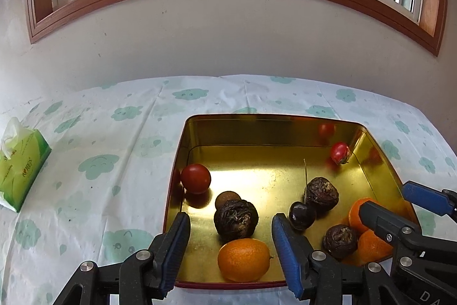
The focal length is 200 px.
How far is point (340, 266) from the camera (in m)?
0.06
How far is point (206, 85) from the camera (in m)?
0.37
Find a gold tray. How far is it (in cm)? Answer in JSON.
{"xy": [177, 172], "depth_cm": 17.8}
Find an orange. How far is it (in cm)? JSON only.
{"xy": [244, 259], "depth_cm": 13.1}
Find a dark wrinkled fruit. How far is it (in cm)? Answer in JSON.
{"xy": [235, 217], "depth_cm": 15.4}
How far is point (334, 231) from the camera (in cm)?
16.0
